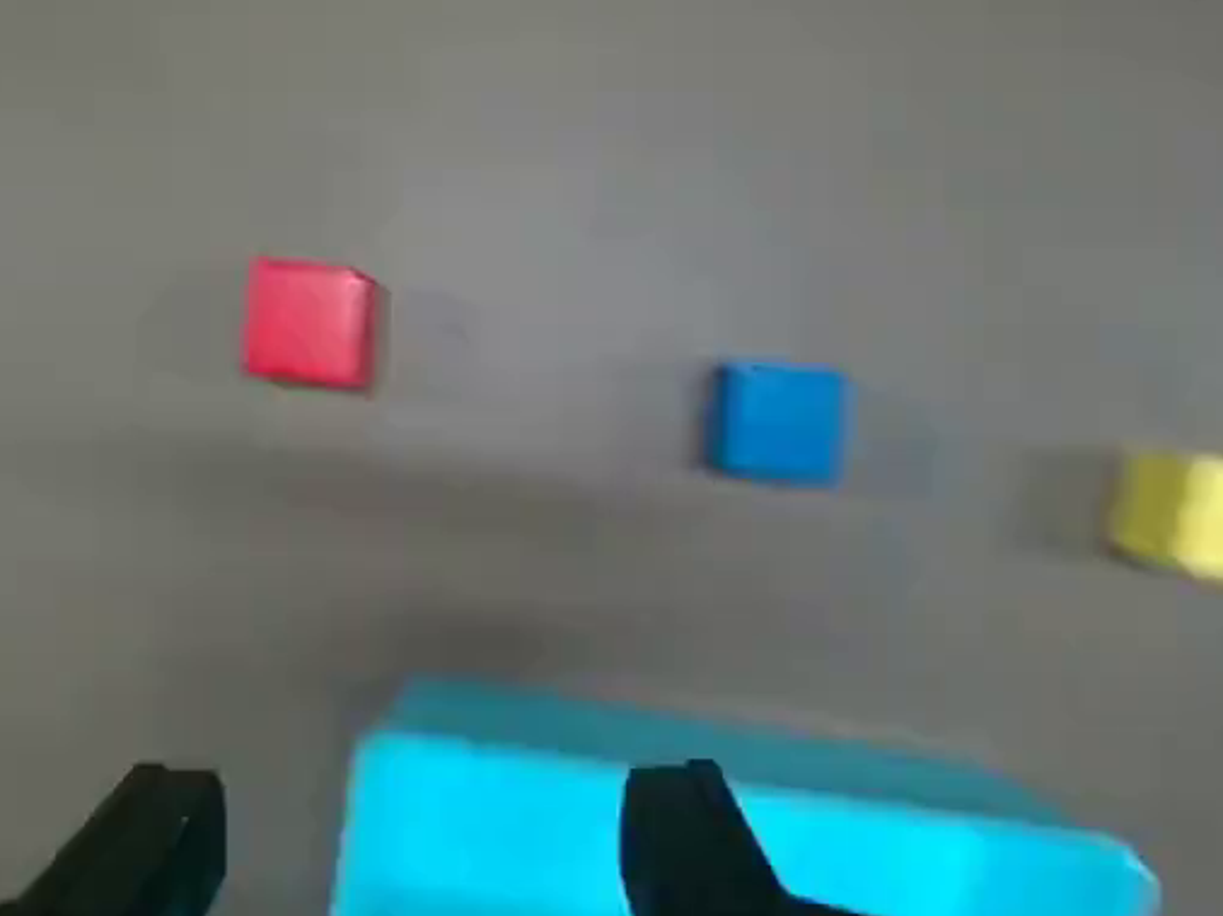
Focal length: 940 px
Prompt: Teleop here, how wide is the red block located at (313, 310) so I can set the jaws?
Response: 0.054 m

Prompt: camera to the blue block located at (774, 416) distance pls
Response: 0.402 m

